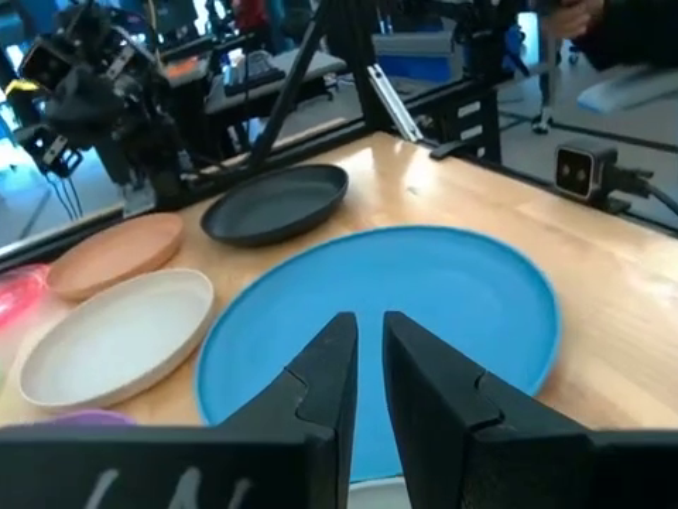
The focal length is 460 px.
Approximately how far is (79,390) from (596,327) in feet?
1.34

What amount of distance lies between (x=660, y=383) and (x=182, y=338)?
35.8 centimetres

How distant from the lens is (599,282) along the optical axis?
33.5 centimetres

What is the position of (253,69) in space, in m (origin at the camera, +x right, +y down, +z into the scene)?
(-0.224, -0.480, 1.190)

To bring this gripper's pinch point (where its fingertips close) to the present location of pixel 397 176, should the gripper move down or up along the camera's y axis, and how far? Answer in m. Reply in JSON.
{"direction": "up", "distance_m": 0.123}

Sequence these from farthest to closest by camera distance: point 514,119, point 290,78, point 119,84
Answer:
point 514,119 > point 290,78 > point 119,84

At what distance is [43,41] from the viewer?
0.48 m

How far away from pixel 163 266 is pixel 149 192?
0.25 meters

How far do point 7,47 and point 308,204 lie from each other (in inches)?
36.29

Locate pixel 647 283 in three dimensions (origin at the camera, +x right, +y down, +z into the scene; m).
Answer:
(0.217, 0.020, 0.322)

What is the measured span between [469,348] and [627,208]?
21.8 centimetres

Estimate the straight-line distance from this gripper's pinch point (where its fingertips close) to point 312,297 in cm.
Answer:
30.2

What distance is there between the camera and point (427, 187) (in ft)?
1.80

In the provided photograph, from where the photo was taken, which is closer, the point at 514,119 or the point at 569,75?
the point at 514,119

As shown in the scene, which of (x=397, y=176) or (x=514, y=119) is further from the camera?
(x=514, y=119)

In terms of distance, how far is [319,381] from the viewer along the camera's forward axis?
2.78 inches

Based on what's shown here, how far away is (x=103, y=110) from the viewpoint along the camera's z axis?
0.49 metres

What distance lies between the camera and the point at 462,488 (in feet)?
0.20

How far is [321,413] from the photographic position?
0.200 ft

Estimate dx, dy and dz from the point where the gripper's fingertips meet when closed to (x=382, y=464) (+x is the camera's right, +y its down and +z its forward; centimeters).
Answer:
(1.5, 9.5, 14.0)

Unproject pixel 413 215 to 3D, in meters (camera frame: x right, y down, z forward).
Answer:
(0.080, -0.042, 0.498)

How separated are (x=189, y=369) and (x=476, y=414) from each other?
0.35 m

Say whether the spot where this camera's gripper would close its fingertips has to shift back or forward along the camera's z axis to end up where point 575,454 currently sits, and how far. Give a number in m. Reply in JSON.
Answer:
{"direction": "back", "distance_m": 0.073}

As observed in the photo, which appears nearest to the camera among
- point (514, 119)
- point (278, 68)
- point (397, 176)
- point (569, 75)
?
point (397, 176)

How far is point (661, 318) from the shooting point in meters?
0.29

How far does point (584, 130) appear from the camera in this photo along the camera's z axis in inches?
100.62

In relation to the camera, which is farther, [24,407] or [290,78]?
[290,78]
